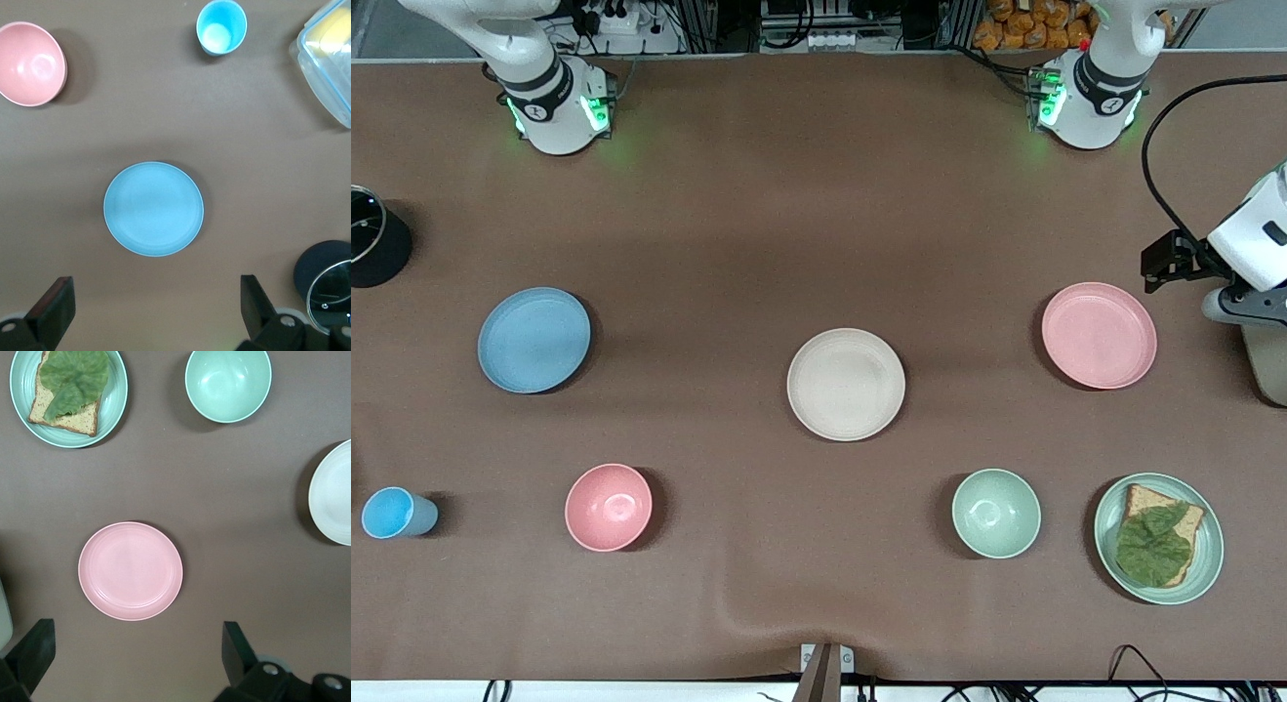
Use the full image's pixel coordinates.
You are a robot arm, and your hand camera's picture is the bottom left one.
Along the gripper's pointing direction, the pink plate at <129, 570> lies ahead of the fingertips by 39 centimeters.
